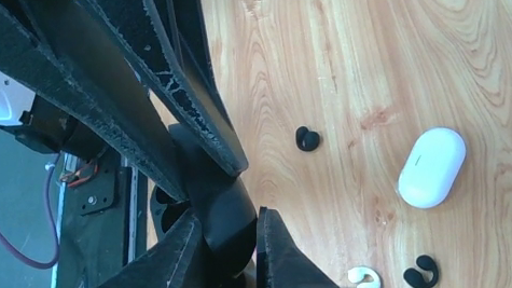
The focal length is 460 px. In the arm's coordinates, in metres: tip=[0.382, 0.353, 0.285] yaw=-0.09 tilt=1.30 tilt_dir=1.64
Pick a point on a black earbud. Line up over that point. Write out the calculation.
Black earbud: pixel (425, 264)
Where the gripper would land: (225, 220)
Error right in the picture ≈ 0.018 m
Error up in the picture ≈ 0.024 m, after correcting for the viewing angle (in raw pixels, the point is below the landing spot)
Picture right, in the arm's axes = (cos(yaw), sin(yaw)) = (cos(-0.09), sin(-0.09)) = (0.996, -0.090)
Picture up, in the arm's axes = (-sin(yaw), cos(yaw)) = (0.090, 0.996)
Move = error right × picture right + error up × picture up = 0.018 × (0.996, -0.090) + 0.024 × (0.090, 0.996) = (0.020, 0.022) m
Target = tip + move = (0.382, 0.353) + (0.020, 0.022) = (0.402, 0.375) m
Length of the move = √(0.020² + 0.022²) = 0.030 m
Lined up to begin with (within 0.02 m)? 0.030 ≥ 0.02, so no
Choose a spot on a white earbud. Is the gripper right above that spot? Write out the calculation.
White earbud: pixel (358, 274)
Where the gripper would land: (225, 220)
Error right in the picture ≈ -0.037 m, after correcting for the viewing angle (in raw pixels, the point is right of the landing spot)
Error up in the picture ≈ 0.021 m, after correcting for the viewing angle (in raw pixels, the point is below the landing spot)
Picture right, in the arm's axes = (cos(yaw), sin(yaw)) = (cos(-0.09), sin(-0.09)) = (0.996, -0.090)
Picture up, in the arm's axes = (-sin(yaw), cos(yaw)) = (0.090, 0.996)
Move = error right × picture right + error up × picture up = -0.037 × (0.996, -0.090) + 0.021 × (0.090, 0.996) = (-0.035, 0.024) m
Target = tip + move = (0.382, 0.353) + (-0.035, 0.024) = (0.347, 0.377) m
Length of the move = √((-0.035)² + 0.024²) = 0.042 m
Lined up (within 0.02 m)? 0.042 ≥ 0.02, so no
